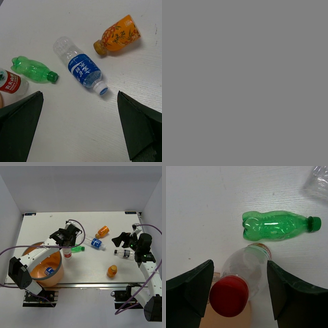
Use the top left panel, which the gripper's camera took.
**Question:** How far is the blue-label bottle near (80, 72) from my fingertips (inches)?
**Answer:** 7.5 inches

